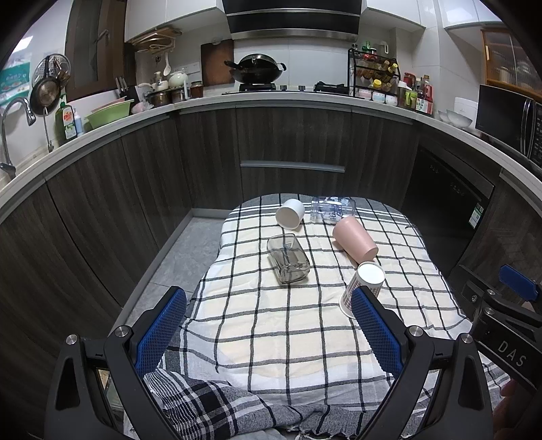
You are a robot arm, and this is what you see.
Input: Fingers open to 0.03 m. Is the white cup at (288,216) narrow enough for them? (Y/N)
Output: N
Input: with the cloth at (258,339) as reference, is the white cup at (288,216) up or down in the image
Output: up
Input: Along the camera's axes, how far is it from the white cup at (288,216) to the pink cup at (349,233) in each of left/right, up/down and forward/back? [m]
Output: 0.135 right, 0.043 down, 0.081 back
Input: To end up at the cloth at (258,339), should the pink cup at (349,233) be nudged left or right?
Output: left
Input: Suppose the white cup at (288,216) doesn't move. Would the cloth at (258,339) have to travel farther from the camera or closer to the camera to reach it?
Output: farther
